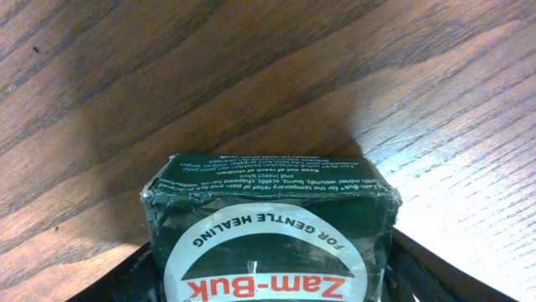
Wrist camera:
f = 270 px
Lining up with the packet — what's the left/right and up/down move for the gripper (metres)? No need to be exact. 0.00 to the right, 0.03 up
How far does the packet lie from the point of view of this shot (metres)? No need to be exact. 0.07
